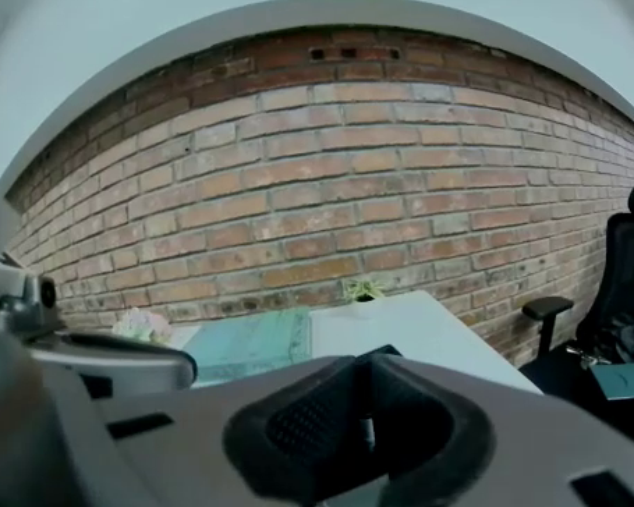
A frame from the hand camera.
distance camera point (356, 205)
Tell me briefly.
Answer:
Somewhere near 46.6 centimetres.
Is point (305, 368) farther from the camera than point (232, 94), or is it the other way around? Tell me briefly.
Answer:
Point (232, 94) is deeper.
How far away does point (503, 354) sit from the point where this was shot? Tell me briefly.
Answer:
Estimated at 52.7 centimetres.
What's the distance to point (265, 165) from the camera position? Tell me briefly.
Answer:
I'd estimate 46.1 centimetres.
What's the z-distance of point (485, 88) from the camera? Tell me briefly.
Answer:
The depth is 37.8 centimetres.
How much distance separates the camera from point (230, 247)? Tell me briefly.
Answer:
About 50.0 centimetres.
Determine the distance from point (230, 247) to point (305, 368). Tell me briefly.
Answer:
Roughly 46.0 centimetres in a straight line.
